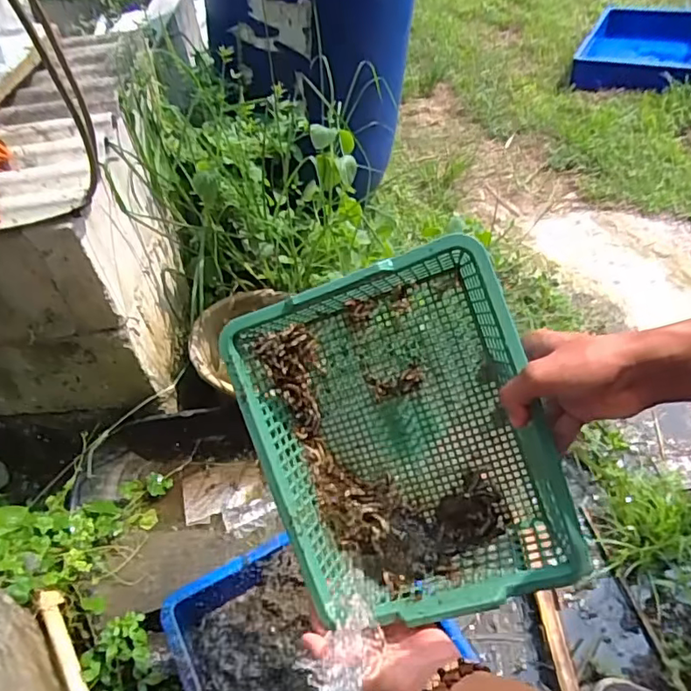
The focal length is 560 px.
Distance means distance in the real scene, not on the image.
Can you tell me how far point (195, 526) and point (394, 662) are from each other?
701mm

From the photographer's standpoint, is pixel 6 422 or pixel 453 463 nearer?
pixel 453 463

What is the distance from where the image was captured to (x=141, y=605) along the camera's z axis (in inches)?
35.74

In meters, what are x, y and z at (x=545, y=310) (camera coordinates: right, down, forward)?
(0.494, -0.088, 1.392)

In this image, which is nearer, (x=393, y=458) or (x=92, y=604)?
(x=393, y=458)

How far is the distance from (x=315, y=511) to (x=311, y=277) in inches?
28.76

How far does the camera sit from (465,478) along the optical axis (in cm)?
52.1

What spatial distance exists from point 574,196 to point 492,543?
156.6 cm

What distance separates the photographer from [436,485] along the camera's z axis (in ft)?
1.73

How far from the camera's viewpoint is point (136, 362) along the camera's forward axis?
3.225ft

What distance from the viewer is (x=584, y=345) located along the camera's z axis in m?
0.39

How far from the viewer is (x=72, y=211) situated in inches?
29.86

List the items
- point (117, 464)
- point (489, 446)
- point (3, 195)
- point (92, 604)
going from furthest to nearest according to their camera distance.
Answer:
point (117, 464), point (92, 604), point (3, 195), point (489, 446)

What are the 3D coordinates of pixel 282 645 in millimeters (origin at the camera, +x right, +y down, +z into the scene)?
(-87, 415, 780)

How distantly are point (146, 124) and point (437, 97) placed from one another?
156.5 centimetres

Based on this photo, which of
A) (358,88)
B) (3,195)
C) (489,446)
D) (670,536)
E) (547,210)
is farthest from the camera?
(547,210)

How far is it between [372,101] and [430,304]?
3.119 feet

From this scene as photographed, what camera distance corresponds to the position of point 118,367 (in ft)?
3.22

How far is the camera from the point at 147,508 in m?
1.05

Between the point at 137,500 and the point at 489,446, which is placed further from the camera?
the point at 137,500

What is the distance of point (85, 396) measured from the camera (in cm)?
104.3

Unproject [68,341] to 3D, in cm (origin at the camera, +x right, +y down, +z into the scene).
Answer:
(-45.6, -0.6, 92.7)

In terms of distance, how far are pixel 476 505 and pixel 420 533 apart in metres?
0.06
